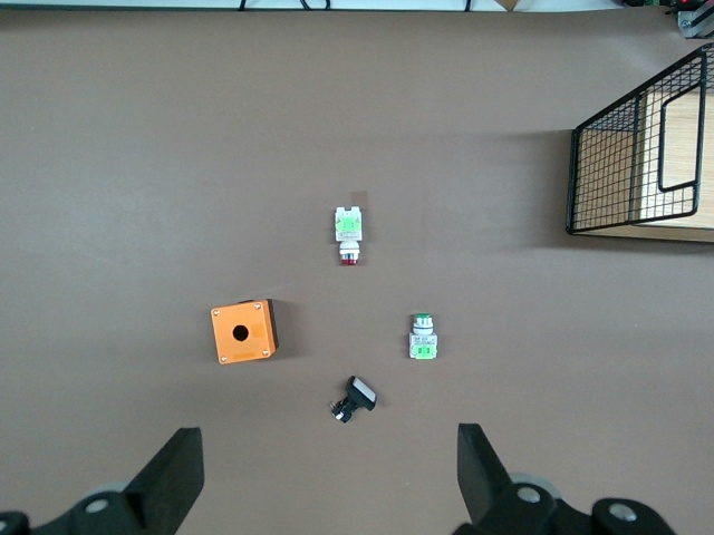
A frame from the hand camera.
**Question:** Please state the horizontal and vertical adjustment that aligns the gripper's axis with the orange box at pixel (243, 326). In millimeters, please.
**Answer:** left 149 millimeters and down 48 millimeters

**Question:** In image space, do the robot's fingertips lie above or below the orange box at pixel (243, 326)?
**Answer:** below

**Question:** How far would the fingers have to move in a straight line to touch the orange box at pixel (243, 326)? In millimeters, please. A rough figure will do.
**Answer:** 450 millimeters

